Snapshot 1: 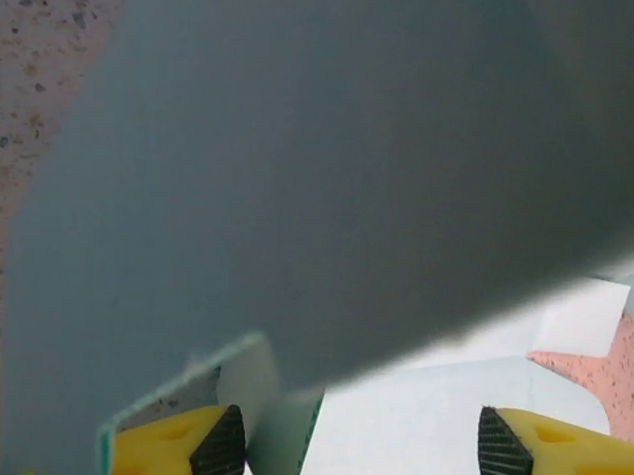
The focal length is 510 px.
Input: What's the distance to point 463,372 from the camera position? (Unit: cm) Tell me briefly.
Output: The camera is separated from point 463,372 by 19.2 centimetres.
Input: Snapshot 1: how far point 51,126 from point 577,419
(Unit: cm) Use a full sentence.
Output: The actual distance between point 51,126 and point 577,419 is close to 23.1 centimetres.
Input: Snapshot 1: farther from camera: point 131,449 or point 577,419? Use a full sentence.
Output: Of point 131,449 and point 577,419, the more remote from the camera is point 577,419.
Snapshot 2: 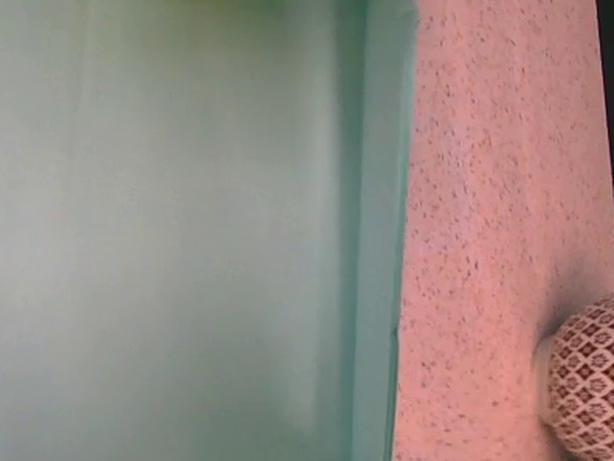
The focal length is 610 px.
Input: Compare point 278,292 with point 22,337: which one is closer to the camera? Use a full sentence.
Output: Of point 278,292 and point 22,337, nearest the camera position is point 22,337.
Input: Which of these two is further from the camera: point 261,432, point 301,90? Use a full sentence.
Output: Depth comparison of point 261,432 and point 301,90: the farther is point 301,90.
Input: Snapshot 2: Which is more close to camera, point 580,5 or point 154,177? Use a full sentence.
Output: For point 580,5 versus point 154,177, closer to the camera is point 154,177.
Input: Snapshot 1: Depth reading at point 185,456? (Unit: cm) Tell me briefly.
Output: The picture puts point 185,456 at a depth of 7.0 centimetres.
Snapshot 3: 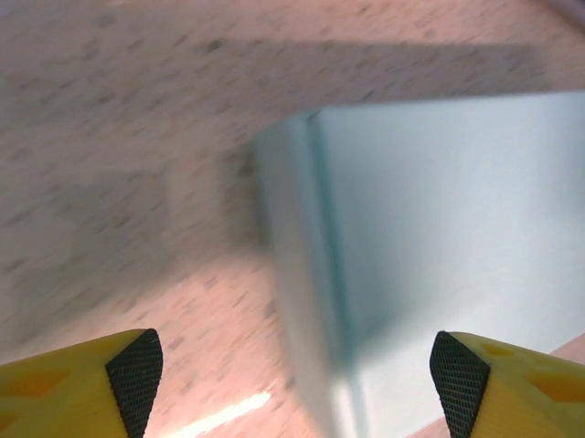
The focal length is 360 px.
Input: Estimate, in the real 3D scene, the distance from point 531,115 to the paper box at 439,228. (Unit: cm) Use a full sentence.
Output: The straight-line distance between point 531,115 and the paper box at 439,228 is 6.0 centimetres.
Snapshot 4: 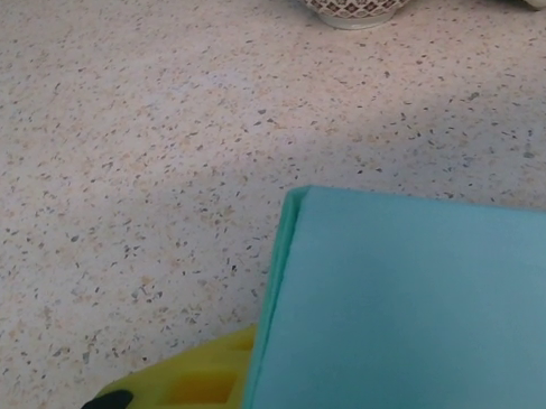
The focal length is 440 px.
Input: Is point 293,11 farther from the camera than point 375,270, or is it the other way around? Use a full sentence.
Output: In terms of distance to the camera, between point 293,11 and point 375,270 the larger belongs to point 293,11.
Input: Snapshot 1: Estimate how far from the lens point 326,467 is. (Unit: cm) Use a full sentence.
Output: Seen from the camera, point 326,467 lies at a depth of 15.9 centimetres.
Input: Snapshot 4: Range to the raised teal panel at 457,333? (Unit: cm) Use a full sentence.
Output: The camera sees the raised teal panel at 457,333 at a depth of 5.1 centimetres.
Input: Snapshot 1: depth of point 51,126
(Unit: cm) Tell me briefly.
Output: The distance between the lens and point 51,126 is 13.5 centimetres.
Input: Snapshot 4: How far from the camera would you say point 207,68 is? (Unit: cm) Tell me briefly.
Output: The distance between the lens and point 207,68 is 26.2 centimetres.
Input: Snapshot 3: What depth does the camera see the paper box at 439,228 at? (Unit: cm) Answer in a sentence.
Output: The camera's distance to the paper box at 439,228 comes out to 11.1 centimetres.
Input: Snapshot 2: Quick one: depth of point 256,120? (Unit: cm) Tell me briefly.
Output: Looking through the camera, point 256,120 is about 19.2 centimetres away.
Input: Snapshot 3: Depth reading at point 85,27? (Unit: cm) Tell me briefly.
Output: Point 85,27 appears at a camera distance of 10.5 centimetres.
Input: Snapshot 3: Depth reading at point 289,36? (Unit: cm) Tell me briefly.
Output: Point 289,36 lies at roughly 13.3 centimetres from the camera.
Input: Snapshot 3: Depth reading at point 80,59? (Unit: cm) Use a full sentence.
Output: Relative to the camera, point 80,59 sits at a depth of 10.5 centimetres.
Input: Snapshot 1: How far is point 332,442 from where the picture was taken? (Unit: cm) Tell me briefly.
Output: Point 332,442 is at a depth of 16.1 centimetres.
